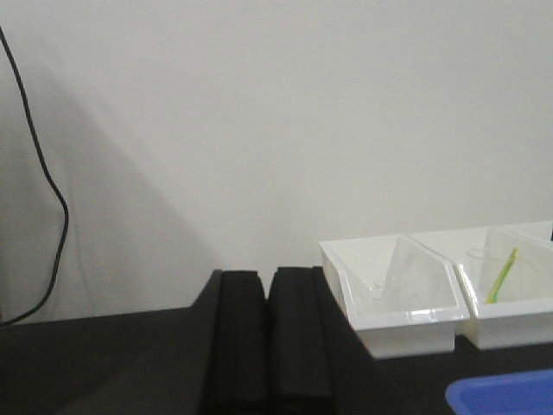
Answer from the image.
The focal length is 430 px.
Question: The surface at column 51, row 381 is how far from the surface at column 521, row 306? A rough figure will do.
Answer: 630 millimetres

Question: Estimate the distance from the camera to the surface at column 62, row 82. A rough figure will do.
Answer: 776 millimetres

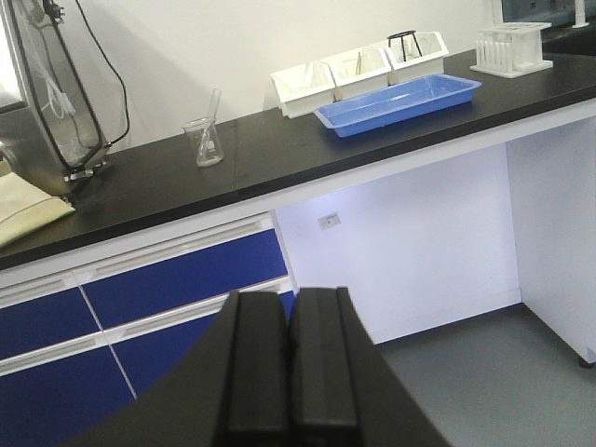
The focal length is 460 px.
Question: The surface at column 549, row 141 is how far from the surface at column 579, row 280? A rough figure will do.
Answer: 348 millimetres

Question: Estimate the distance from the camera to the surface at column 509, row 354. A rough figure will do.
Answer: 1306 millimetres

